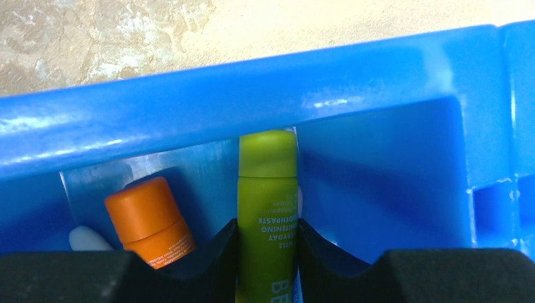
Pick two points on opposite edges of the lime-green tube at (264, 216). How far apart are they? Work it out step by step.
Real span ≈ 2.5 cm
Opposite edges: (238, 216), (297, 217)
Apparent span = sqrt((297 - 238)^2 + (217 - 216)^2) = 59 px
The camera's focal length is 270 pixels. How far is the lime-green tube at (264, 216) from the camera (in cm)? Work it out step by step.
Depth = focal length * real span / apparent span = 270 * 2.5 / 59 = 11.4 cm
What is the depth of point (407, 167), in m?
0.068
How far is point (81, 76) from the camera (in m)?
0.138
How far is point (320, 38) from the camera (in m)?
0.158
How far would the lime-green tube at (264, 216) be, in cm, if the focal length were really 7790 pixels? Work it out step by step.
Depth = focal length * real span / apparent span = 7790 * 2.5 / 59 = 330.1 cm
